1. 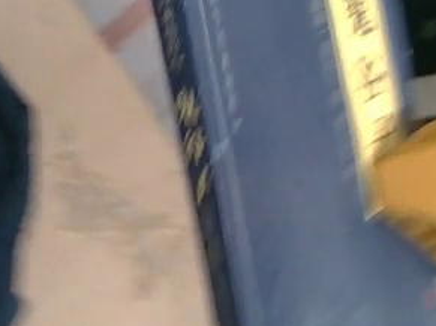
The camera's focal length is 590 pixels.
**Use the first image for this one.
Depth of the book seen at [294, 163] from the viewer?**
15.1 cm.

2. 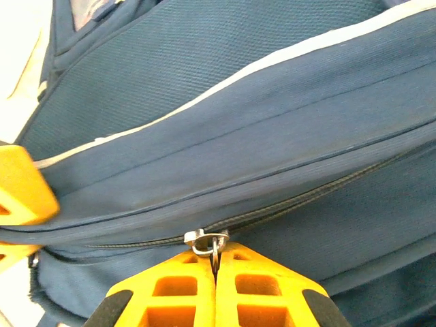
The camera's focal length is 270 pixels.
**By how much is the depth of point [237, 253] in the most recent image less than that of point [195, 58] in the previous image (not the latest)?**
3.6 cm.

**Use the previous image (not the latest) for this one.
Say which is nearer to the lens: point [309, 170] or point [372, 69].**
Point [309, 170].

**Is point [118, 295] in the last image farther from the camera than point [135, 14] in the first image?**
No.

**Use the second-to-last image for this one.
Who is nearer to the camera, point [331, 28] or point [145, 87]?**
Point [331, 28].

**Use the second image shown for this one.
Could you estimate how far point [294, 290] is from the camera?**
6.3 cm.

